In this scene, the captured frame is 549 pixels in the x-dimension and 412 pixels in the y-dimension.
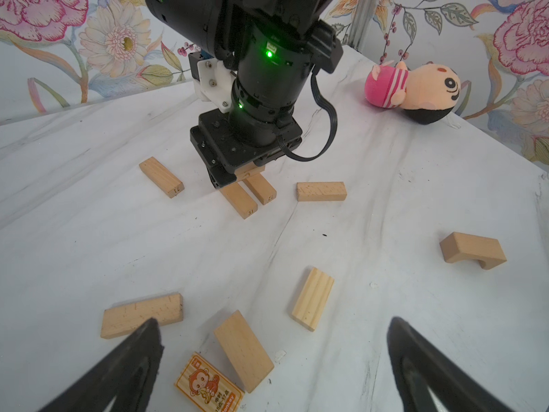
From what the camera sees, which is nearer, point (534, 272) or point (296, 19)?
point (296, 19)

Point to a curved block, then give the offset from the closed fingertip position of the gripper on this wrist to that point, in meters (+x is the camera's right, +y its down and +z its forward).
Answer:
[472,249], offset (0.254, 0.004, 0.201)

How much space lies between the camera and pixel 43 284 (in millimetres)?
266

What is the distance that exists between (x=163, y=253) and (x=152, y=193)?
0.324ft

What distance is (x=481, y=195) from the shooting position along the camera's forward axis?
1.282 feet

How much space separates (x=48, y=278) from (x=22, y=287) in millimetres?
24

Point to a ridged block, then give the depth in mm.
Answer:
[313,297], 265 mm

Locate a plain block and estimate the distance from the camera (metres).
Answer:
(243,352), 0.219 metres

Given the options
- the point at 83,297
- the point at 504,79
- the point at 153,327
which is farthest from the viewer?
the point at 504,79

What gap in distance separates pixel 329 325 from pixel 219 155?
0.21 meters

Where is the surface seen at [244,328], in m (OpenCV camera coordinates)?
(-0.029, 0.112, 0.229)

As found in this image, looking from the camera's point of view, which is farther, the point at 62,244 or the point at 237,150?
the point at 62,244

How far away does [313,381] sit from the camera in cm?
23.5

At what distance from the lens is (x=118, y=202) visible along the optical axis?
333 millimetres

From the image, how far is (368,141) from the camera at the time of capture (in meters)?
0.45

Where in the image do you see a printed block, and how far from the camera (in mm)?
[208,387], 215 mm

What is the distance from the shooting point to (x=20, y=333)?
0.786ft

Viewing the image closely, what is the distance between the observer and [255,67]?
167 mm

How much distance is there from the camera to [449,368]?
68 millimetres

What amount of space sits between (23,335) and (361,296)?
0.36 meters

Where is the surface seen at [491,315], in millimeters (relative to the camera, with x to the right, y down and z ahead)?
(263, 124, 282)
